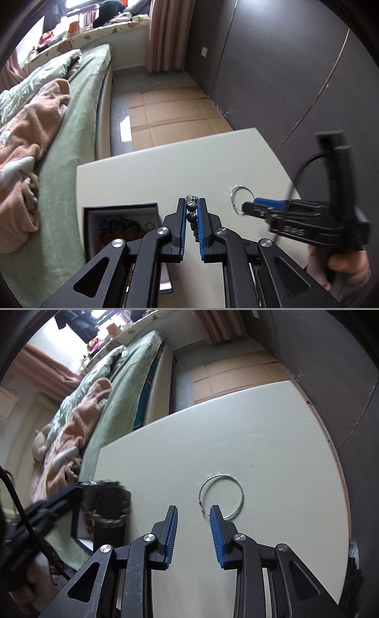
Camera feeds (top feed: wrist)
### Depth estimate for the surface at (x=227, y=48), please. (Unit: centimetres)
About 73.9 centimetres

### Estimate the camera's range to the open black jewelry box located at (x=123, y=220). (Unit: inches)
About 7.2 inches

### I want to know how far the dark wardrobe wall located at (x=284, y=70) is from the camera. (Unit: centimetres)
About 46.9 centimetres

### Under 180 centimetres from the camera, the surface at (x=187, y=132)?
Yes

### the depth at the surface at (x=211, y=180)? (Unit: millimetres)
About 262 millimetres

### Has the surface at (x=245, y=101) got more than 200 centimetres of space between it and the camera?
No

